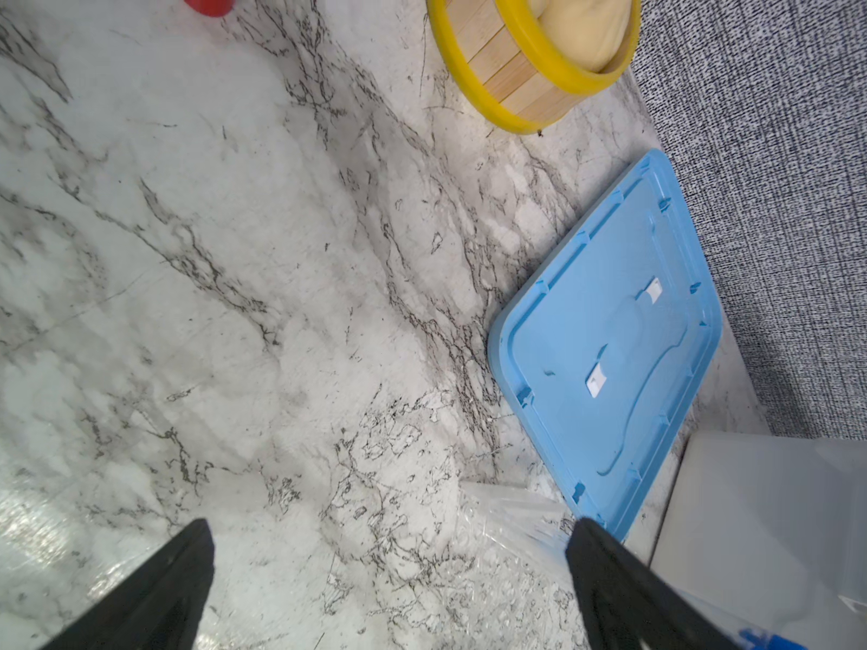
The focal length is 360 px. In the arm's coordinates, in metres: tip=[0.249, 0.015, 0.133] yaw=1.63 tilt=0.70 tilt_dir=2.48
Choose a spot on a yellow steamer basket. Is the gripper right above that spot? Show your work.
Yellow steamer basket: at (512, 73)
Where the gripper would land: (274, 437)
Gap right in the picture ≈ 0.150 m
Gap up in the picture ≈ 0.228 m
Picture right, in the arm's axes = (cos(yaw), sin(yaw)) = (cos(1.63), sin(1.63)) = (-0.059, 0.998)
Picture up, in the arm's axes = (-sin(yaw), cos(yaw)) = (-0.998, -0.059)
Move = gap right * picture right + gap up * picture up = 0.150 * (-0.059, 0.998) + 0.228 * (-0.998, -0.059) = (-0.236, 0.136) m
New position = tip + move = (0.249, 0.015) + (-0.236, 0.136) = (0.013, 0.151) m
Distance to move = sqrt((-0.236)^2 + 0.136^2) = 0.272 m
Lined up (within 0.02 m)? 0.272 >= 0.02, so no
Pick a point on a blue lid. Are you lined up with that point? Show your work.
Blue lid: at (607, 332)
Where the gripper would land: (274, 437)
Gap right in the picture ≈ 0.312 m
Gap up in the picture ≈ 0.063 m
Picture right, in the arm's axes = (cos(yaw), sin(yaw)) = (cos(1.63), sin(1.63)) = (-0.059, 0.998)
Picture up, in the arm's axes = (-sin(yaw), cos(yaw)) = (-0.998, -0.059)
Move = gap right * picture right + gap up * picture up = 0.312 * (-0.059, 0.998) + 0.063 * (-0.998, -0.059) = (-0.081, 0.308) m
New position = tip + move = (0.249, 0.015) + (-0.081, 0.308) = (0.168, 0.323) m
Distance to move = sqrt((-0.081)^2 + 0.308^2) = 0.318 m
Lined up (within 0.02 m)? 0.318 >= 0.02, so no
